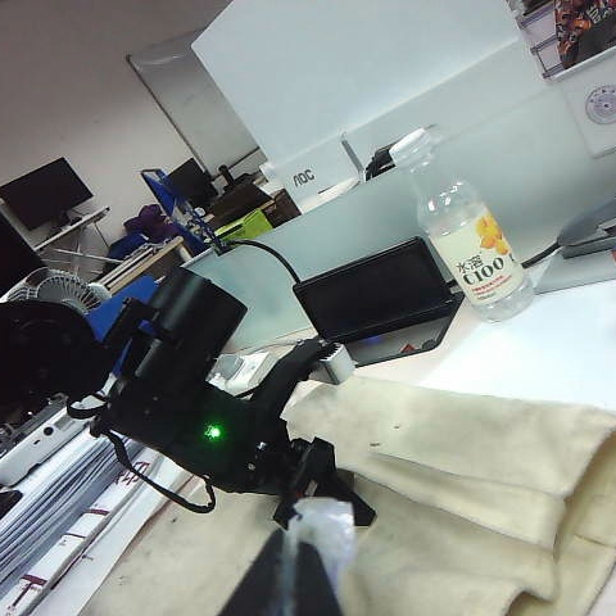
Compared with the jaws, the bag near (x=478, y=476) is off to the right.
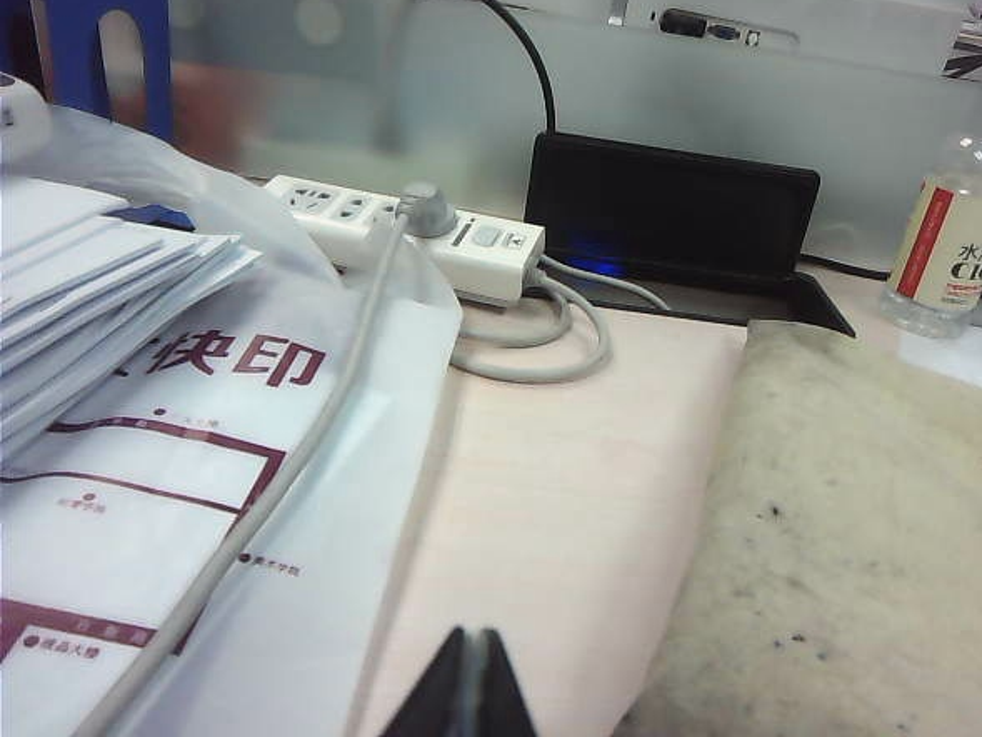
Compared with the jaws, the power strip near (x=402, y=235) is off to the left.
